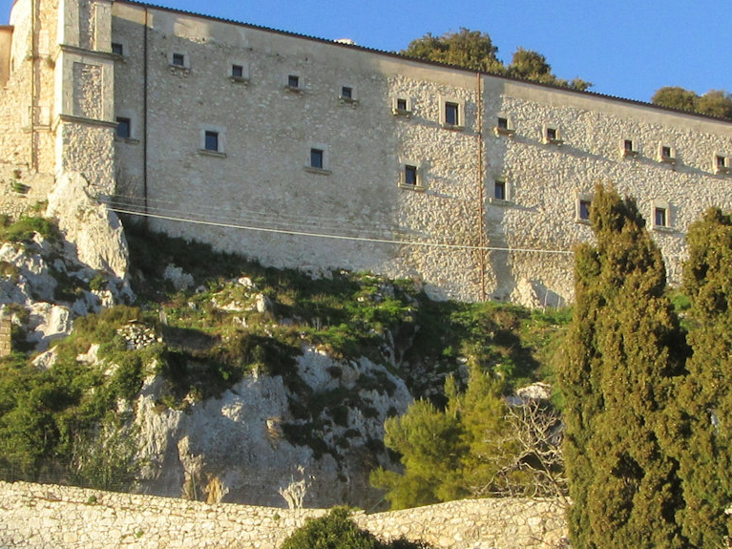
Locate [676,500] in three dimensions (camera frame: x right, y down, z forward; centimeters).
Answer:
(464, 338, 2431)

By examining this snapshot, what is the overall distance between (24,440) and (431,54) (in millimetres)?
41614

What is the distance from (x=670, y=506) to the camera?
2423 cm

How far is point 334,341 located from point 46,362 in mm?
8123

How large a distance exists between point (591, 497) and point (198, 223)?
25.1 m

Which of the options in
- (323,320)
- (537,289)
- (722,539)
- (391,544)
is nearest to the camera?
(722,539)

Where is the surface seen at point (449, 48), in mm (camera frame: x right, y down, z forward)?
(3823, -10427, 75160)

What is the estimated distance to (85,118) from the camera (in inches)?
1822

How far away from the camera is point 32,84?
4734 centimetres

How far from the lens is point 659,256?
25868 mm

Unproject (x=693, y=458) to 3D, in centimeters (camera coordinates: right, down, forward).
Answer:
(478, 269, 2378)

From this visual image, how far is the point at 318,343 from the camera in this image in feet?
139

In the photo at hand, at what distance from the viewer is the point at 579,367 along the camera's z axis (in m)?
25.8

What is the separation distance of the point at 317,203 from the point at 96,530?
20703 millimetres

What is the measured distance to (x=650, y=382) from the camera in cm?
2468

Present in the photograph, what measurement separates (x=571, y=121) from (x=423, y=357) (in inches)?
520

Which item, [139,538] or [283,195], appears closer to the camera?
[139,538]

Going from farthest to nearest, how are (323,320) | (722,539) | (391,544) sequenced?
(323,320)
(391,544)
(722,539)

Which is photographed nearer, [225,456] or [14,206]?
[225,456]

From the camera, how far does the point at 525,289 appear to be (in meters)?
52.6

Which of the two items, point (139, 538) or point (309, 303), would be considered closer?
point (139, 538)

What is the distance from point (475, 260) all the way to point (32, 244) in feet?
52.0

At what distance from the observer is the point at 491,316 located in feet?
164
